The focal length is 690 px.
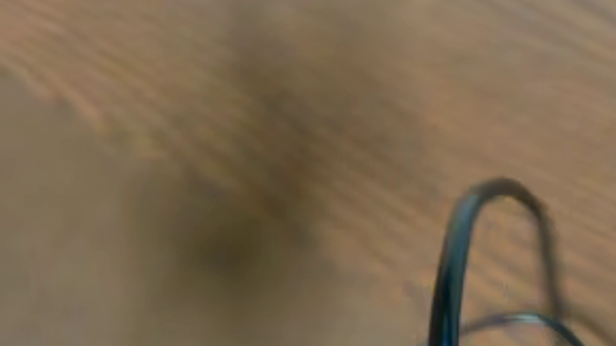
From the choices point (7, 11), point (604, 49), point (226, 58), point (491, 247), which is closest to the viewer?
point (491, 247)

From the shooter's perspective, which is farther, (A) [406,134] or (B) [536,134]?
(A) [406,134]

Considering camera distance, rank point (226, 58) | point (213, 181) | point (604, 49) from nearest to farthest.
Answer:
point (604, 49), point (213, 181), point (226, 58)

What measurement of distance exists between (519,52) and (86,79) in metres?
0.309

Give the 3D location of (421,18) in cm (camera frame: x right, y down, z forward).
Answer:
(7.6, -10.3, 45.5)

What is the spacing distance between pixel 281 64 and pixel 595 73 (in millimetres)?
206

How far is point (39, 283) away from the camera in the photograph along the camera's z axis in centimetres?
46.8

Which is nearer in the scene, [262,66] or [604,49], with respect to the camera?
[604,49]

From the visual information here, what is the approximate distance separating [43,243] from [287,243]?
6.68 inches

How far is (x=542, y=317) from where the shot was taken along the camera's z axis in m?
0.344

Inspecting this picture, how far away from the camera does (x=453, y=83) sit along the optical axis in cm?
42.5

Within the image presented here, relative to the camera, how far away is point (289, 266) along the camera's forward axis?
41.0 cm

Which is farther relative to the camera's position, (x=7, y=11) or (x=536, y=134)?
(x=7, y=11)

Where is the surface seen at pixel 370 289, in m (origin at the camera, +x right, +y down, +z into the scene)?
(0.036, 0.066, 0.385)

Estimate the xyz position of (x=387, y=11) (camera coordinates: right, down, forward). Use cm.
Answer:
(5.5, -10.8, 46.6)

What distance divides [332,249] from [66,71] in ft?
0.854

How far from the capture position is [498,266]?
364mm

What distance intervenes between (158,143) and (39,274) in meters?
0.111

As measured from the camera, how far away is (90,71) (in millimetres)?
535

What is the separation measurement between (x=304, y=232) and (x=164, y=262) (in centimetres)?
9.1

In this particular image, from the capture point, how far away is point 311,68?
0.467m

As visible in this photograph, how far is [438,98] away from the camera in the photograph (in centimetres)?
42.4

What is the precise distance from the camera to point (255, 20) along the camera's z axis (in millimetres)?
503
